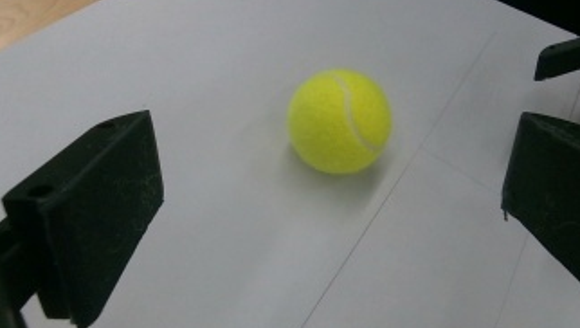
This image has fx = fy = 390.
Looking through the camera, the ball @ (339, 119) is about 22.3 centimetres away.
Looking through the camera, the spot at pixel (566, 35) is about 39.9 centimetres away.
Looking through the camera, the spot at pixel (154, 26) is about 33.6 centimetres away.
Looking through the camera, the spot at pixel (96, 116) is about 27.6 centimetres away.
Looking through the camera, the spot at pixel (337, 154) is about 23.0 centimetres away.
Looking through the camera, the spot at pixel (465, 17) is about 40.1 centimetres away.
